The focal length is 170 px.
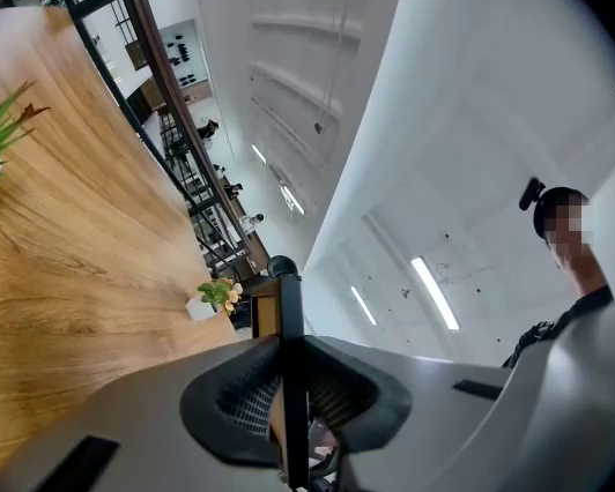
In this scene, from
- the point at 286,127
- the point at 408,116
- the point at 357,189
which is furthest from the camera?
the point at 286,127

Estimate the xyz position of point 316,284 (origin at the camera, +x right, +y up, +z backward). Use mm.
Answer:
(298, -1280, -5689)

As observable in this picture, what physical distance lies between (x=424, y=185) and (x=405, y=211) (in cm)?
65.5

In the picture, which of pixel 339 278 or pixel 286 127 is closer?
pixel 286 127

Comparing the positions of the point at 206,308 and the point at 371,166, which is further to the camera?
the point at 371,166

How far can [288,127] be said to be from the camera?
4.157m

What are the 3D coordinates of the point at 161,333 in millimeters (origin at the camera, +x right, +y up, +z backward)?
(-259, -158, -228)

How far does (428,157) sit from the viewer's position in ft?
7.124

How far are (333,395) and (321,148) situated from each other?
13.896 ft

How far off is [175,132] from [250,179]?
279.6 cm

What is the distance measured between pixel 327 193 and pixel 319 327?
4.439 meters

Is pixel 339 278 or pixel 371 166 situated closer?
pixel 371 166

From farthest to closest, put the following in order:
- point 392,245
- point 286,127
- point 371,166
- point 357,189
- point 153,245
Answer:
point 286,127, point 392,245, point 357,189, point 371,166, point 153,245

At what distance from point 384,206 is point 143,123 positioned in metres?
6.005

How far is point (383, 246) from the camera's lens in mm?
3772

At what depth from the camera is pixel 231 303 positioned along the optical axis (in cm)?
41.2

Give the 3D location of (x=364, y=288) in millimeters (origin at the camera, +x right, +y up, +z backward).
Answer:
(1745, -1264, -5132)

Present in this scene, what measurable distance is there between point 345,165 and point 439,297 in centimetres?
213.9

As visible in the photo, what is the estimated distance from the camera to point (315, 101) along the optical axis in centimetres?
298.2

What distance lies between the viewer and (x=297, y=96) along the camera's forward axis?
327.1 centimetres

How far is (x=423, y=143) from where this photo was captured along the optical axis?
207.4 cm

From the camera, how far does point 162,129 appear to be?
3102 millimetres

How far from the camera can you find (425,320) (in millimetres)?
3404
